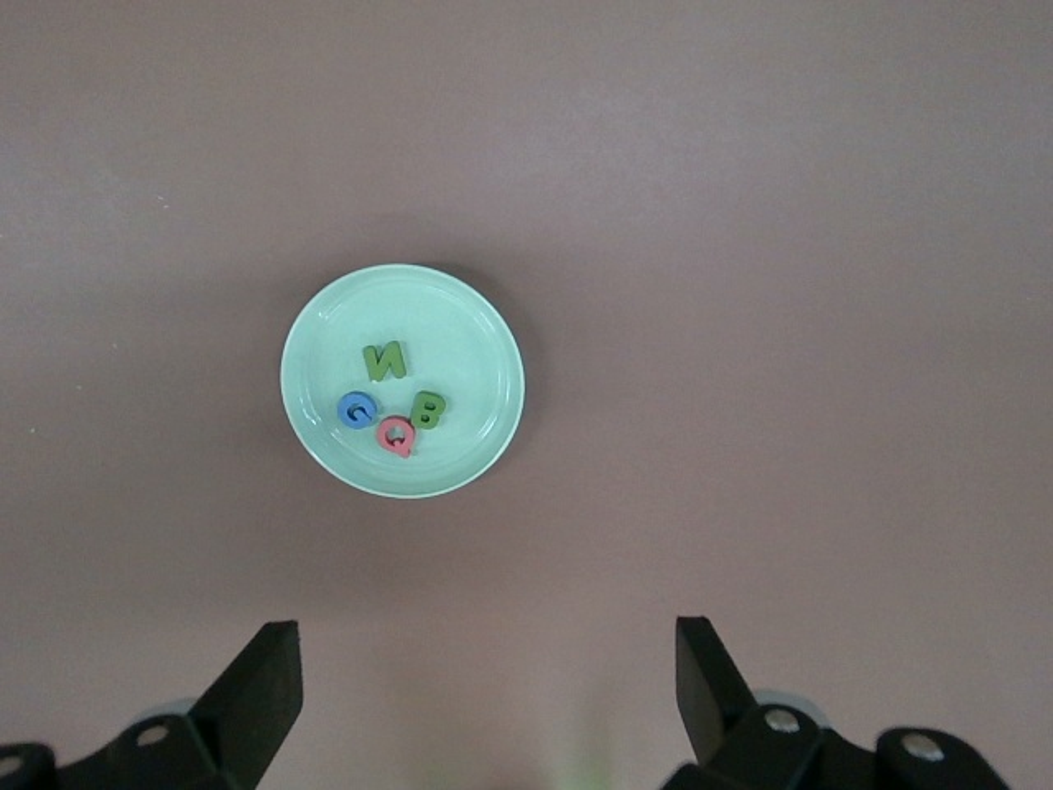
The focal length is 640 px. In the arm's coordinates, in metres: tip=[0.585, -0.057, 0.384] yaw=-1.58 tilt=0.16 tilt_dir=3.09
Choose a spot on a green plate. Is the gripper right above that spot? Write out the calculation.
Green plate: pixel (463, 357)
Where the gripper would land: (514, 348)
Gap right in the picture ≈ -0.044 m
Gap up in the picture ≈ -0.012 m
Picture right, in the arm's axes = (cos(yaw), sin(yaw)) = (cos(-1.58), sin(-1.58)) = (-0.009, -1.000)
Picture up, in the arm's axes = (-sin(yaw), cos(yaw)) = (1.000, -0.009)
Move = gap right × picture right + gap up × picture up = -0.044 × (-0.009, -1.000) + (-0.012) × (1.000, -0.009) = (-0.012, 0.044) m
Target = tip + move = (0.585, -0.057) + (-0.012, 0.044) = (0.573, -0.013) m
Length of the move = √((-0.012)² + 0.044²) = 0.046 m
Lined up (within 0.02 m)? 0.046 ≥ 0.02, so no
